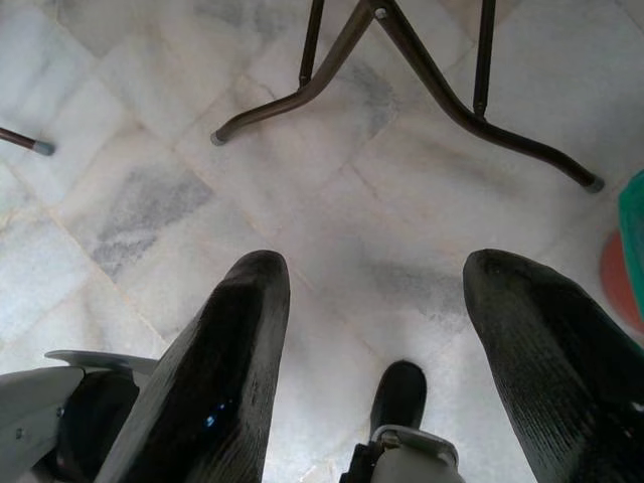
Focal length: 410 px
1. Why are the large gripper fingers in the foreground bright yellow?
The large gripper fingers in the foreground are black, not yellow.
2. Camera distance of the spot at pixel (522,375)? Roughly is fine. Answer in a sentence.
From the lens, the spot at pixel (522,375) is about 7 cm away.
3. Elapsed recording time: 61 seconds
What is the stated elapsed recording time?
61 seconds
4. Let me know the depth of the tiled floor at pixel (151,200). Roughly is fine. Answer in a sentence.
The distance between the lens and the tiled floor at pixel (151,200) is 78 cm.
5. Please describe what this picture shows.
The picture shows a downward view of a pale, marble-like tiled floor with dark metal furniture legs at the top, black gripper parts in the foreground, and green and reddish objects at the right edge.
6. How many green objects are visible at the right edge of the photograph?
There is one green object at the right edge.
